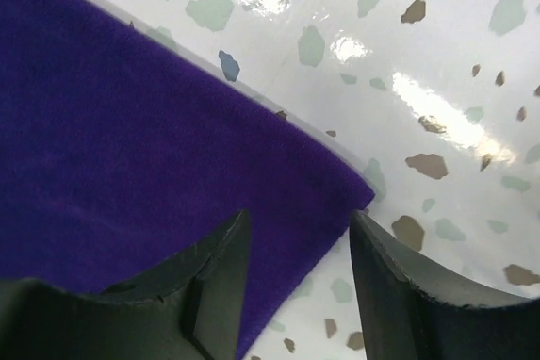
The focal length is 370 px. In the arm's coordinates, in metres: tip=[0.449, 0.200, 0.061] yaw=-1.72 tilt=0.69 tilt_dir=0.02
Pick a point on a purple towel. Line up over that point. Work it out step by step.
Purple towel: pixel (128, 152)
Going straight down, the gripper lands at: (311, 191)
Offset right in the image ≈ -0.100 m
Offset up in the image ≈ 0.018 m
Image right, in the arm's axes = (cos(yaw), sin(yaw)) = (cos(-1.72), sin(-1.72)) = (-0.149, -0.989)
Image up, in the arm's axes = (-sin(yaw), cos(yaw)) = (0.989, -0.149)
Move = offset right × image right + offset up × image up = -0.100 × (-0.149, -0.989) + 0.018 × (0.989, -0.149) = (0.033, 0.096) m
Target = tip + move = (0.449, 0.200) + (0.033, 0.096) = (0.482, 0.296) m
Distance to move = √(0.033² + 0.096²) = 0.102 m
Lined up before moving (within 0.02 m)? 0.102 ≥ 0.02, so no
